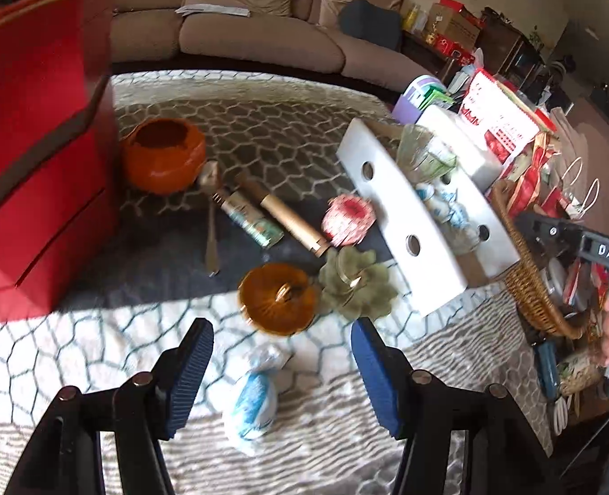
[request] What's the depth of the patterned bench at pixel [328, 467] in this frame?
[reply] ~16.3 cm
[request] What's the depth of the crinkled blue-printed wrapper at pixel [252, 400] in this frame?
[reply] ~15.6 cm
[request] What's the depth of point [287, 46] in this frame?
[reply] ~80.3 cm
[request] What's the depth of point [461, 296] in this frame?
[reply] ~30.8 cm
[request] What's the depth of point [142, 254] in this frame?
[reply] ~21.2 cm
[request] What's the depth of point [141, 335] in this frame?
[reply] ~17.6 cm
